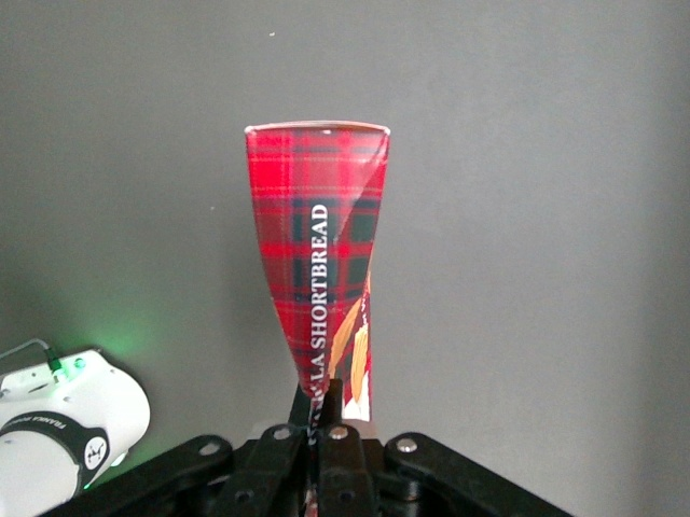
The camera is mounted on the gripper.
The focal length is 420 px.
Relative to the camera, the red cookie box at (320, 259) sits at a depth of 11.7 centimetres.
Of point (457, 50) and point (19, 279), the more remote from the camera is point (19, 279).
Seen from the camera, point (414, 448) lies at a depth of 10.6 centimetres.
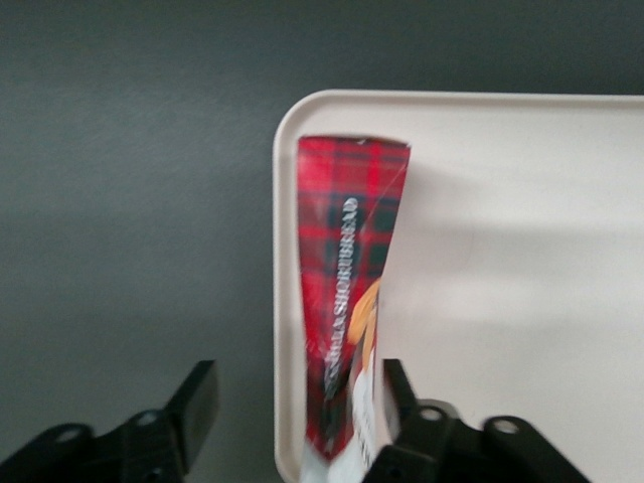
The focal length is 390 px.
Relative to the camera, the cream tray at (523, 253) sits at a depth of 24.3 centimetres.
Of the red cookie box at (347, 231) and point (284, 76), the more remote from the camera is point (284, 76).
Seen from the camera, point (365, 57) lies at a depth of 22.8 centimetres.
